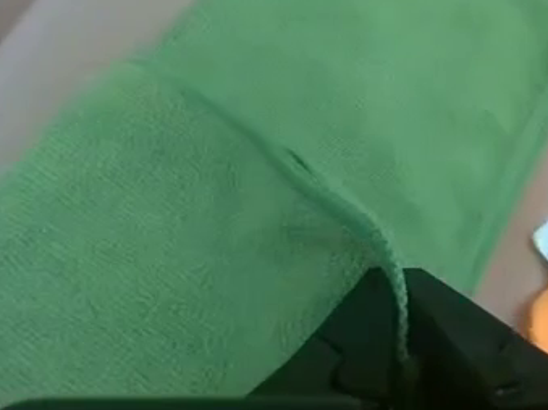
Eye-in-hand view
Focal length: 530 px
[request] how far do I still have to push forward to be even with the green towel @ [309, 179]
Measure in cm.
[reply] 8.8 centimeters
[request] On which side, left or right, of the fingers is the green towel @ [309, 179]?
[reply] Left
